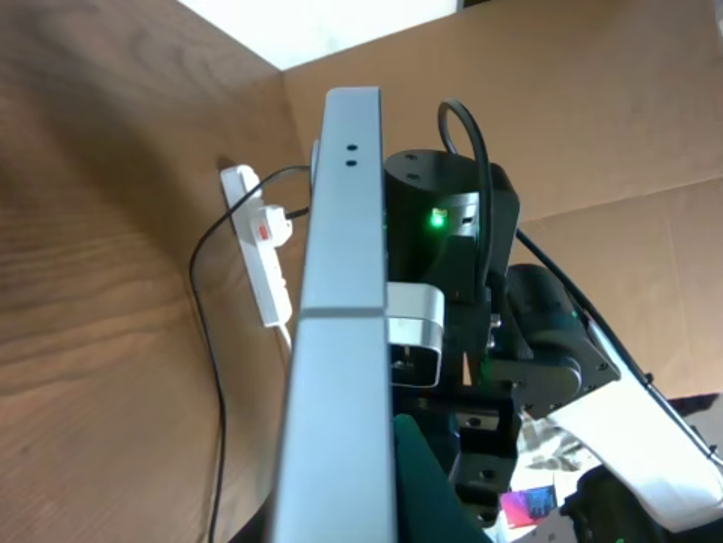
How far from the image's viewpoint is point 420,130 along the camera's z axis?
3.136 feet

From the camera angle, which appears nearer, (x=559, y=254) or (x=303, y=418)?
(x=303, y=418)

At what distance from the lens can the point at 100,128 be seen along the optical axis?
0.393 metres

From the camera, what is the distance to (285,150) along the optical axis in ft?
2.943

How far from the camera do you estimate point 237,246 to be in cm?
59.9

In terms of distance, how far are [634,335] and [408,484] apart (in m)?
1.030

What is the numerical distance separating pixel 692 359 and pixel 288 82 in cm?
96.0

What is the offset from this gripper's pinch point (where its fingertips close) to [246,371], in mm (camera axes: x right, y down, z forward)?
(-129, 79, 457)

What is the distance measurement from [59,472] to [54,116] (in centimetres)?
24.0

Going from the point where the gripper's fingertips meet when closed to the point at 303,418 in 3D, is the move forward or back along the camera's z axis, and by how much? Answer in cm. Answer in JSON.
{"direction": "back", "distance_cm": 2.6}

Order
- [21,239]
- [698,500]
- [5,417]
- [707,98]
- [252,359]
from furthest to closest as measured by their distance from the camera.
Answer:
1. [707,98]
2. [252,359]
3. [698,500]
4. [21,239]
5. [5,417]

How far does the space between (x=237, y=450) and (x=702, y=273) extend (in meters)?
0.886

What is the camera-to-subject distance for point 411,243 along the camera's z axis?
23.8 cm

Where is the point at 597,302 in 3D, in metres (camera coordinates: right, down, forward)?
(0.458, 0.060, 0.950)

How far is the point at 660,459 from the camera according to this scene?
1.047ft

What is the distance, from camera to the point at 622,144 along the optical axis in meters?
0.896

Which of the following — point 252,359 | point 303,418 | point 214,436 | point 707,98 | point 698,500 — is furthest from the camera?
point 707,98

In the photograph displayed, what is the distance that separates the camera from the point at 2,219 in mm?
286

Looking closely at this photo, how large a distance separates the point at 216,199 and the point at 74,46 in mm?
221

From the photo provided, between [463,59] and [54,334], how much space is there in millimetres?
846

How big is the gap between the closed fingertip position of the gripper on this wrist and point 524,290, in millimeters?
222

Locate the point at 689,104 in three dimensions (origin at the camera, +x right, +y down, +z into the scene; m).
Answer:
(0.581, -0.296, 0.865)

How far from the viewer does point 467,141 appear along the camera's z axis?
3.037 ft

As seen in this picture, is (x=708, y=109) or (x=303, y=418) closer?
(x=303, y=418)

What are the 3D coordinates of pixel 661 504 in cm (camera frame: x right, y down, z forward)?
(21.3, 16.5, 34.4)

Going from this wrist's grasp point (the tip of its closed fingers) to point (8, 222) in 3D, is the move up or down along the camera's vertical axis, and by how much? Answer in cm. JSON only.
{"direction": "up", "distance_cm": 6.3}

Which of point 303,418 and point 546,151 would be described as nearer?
point 303,418
